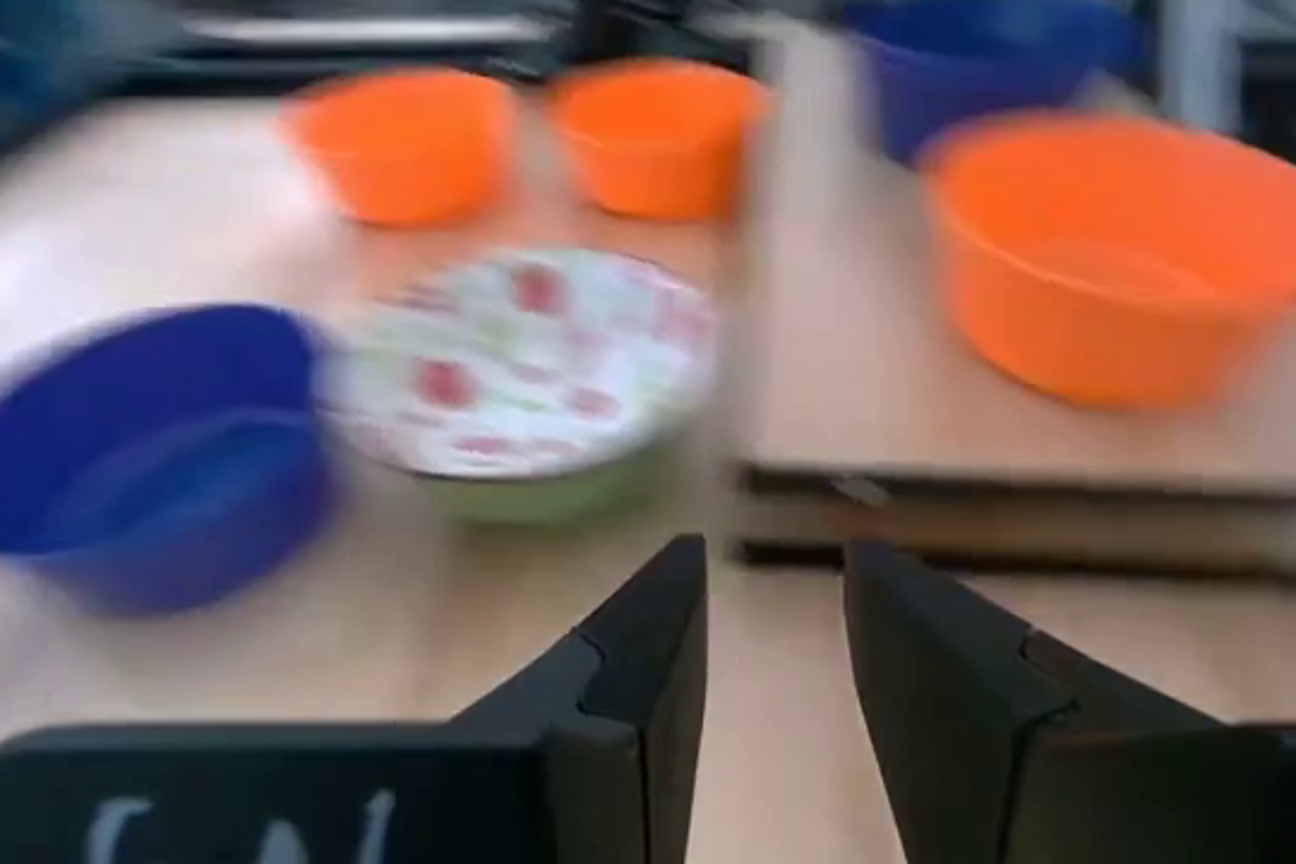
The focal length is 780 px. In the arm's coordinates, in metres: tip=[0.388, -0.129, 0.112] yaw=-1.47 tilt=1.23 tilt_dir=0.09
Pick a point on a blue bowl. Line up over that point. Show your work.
Blue bowl: pixel (140, 478)
Where the gripper would land: below the image
Gap right in the image ≈ -0.219 m
Gap up in the image ≈ 0.138 m
Image right, in the arm's axes = (cos(yaw), sin(yaw)) = (cos(-1.47), sin(-1.47)) = (0.101, -0.995)
Image up, in the arm's axes = (-sin(yaw), cos(yaw)) = (0.995, 0.101)
Move = gap right * image right + gap up * image up = -0.219 * (0.101, -0.995) + 0.138 * (0.995, 0.101) = (0.115, 0.232) m
Goal = tip + move = (0.388, -0.129) + (0.115, 0.232) = (0.503, 0.103) m
Distance to move = sqrt(0.115^2 + 0.232^2) = 0.259 m
Lined up before the move (within 0.02 m)? 0.259 >= 0.02, so no
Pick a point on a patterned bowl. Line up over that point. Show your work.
Patterned bowl: pixel (519, 382)
Where the gripper would land: below the image
Gap right in the image ≈ -0.082 m
Gap up in the image ≈ 0.170 m
Image right, in the arm's axes = (cos(yaw), sin(yaw)) = (cos(-1.47), sin(-1.47)) = (0.101, -0.995)
Image up, in the arm's axes = (-sin(yaw), cos(yaw)) = (0.995, 0.101)
Move = gap right * image right + gap up * image up = -0.082 * (0.101, -0.995) + 0.170 * (0.995, 0.101) = (0.161, 0.099) m
Goal = tip + move = (0.388, -0.129) + (0.161, 0.099) = (0.549, -0.030) m
Distance to move = sqrt(0.161^2 + 0.099^2) = 0.189 m
Lined up before the move (within 0.02 m)? 0.189 >= 0.02, so no
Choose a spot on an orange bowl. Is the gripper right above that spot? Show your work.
Orange bowl: pixel (445, 145)
Where the gripper would land: below the image
Gap right in the image ≈ -0.143 m
Gap up in the image ≈ 0.323 m
Image right, in the arm's axes = (cos(yaw), sin(yaw)) = (cos(-1.47), sin(-1.47)) = (0.101, -0.995)
Image up, in the arm's axes = (-sin(yaw), cos(yaw)) = (0.995, 0.101)
Move = gap right * image right + gap up * image up = -0.143 * (0.101, -0.995) + 0.323 * (0.995, 0.101) = (0.307, 0.175) m
Goal = tip + move = (0.388, -0.129) + (0.307, 0.175) = (0.695, 0.046) m
Distance to move = sqrt(0.307^2 + 0.175^2) = 0.353 m
Lined up (within 0.02 m)? 0.353 >= 0.02, so no
